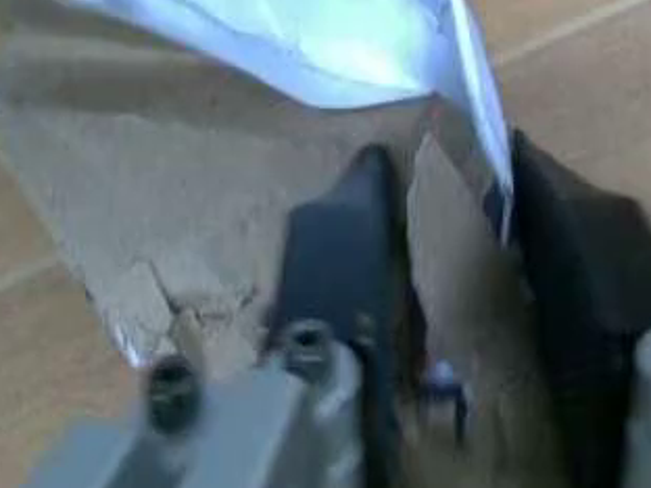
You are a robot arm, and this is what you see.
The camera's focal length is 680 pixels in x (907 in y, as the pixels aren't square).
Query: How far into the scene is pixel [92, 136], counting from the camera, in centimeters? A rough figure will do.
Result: 16
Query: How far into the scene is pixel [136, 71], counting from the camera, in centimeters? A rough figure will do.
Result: 16
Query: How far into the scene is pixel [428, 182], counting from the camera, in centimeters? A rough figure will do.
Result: 13
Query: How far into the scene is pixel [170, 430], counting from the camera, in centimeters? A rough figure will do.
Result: 8
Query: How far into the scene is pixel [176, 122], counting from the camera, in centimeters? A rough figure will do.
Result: 15
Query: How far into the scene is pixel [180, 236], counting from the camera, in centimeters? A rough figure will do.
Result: 15
